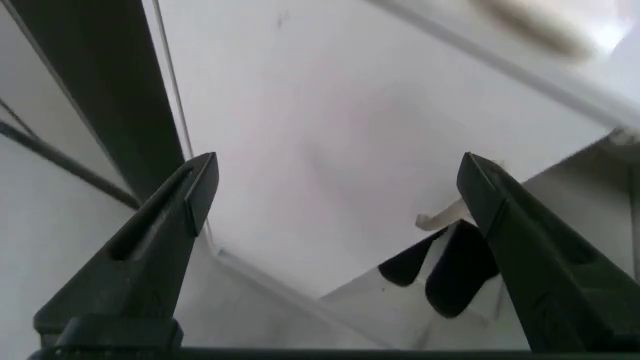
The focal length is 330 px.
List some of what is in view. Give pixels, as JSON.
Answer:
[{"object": "door handle", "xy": [446, 216]}]

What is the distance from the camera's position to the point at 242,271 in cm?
69.4
